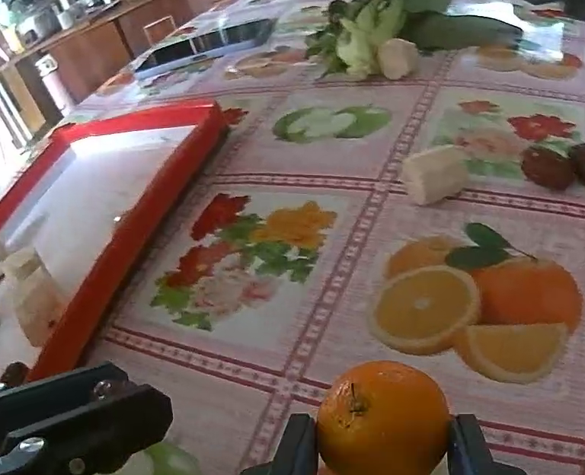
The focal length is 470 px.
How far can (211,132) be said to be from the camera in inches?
12.58

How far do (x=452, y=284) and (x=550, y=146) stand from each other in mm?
119

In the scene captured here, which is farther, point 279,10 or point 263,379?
point 279,10

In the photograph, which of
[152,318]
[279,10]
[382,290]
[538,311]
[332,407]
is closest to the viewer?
[332,407]

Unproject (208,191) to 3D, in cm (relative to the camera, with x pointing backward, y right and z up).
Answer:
(-30.1, -5.5, 3.1)

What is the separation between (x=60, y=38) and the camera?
4.798 feet

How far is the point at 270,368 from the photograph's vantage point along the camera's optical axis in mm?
190

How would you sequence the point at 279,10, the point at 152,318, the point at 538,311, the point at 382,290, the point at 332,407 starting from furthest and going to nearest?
1. the point at 279,10
2. the point at 152,318
3. the point at 382,290
4. the point at 538,311
5. the point at 332,407

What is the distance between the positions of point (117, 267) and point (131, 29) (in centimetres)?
145.8

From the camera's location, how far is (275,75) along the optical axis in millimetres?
410

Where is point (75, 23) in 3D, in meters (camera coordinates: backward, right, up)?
(-1.499, -0.840, 0.820)

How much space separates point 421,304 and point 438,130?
13.3 centimetres

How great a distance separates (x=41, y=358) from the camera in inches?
7.74

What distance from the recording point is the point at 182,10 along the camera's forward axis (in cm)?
143.2

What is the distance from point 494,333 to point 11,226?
0.391 meters

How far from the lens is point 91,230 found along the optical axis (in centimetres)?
31.4

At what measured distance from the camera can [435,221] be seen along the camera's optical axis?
0.221 m

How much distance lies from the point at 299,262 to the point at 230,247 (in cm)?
4.4

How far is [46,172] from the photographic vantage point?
40.3cm

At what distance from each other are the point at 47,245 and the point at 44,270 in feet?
0.284

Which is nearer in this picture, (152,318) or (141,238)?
(152,318)

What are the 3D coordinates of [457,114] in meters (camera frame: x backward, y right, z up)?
(-0.283, 0.103, 0.082)

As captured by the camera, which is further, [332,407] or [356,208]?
[356,208]
